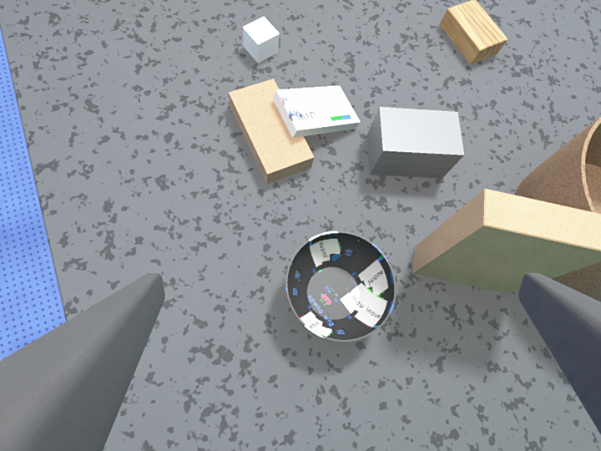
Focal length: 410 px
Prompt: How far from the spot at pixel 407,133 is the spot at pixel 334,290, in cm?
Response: 15.1

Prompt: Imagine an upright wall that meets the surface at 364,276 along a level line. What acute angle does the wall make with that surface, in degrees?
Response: 41

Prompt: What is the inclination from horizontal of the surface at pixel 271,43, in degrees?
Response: 89

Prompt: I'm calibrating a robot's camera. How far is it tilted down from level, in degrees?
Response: 69

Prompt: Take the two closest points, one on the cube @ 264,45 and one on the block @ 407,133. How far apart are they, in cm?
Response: 13.0

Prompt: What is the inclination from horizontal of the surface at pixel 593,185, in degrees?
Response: 0

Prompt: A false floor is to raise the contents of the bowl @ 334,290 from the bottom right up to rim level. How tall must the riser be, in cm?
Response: 3.5

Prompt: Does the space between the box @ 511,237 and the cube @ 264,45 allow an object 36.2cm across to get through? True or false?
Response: false

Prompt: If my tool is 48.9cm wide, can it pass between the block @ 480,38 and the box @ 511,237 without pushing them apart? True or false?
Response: false

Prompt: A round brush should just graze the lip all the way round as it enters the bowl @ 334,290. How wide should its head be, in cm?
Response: 8.3

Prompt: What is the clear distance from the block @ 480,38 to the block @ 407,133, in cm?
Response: 10.8

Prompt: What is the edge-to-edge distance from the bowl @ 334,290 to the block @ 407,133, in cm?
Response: 7.9

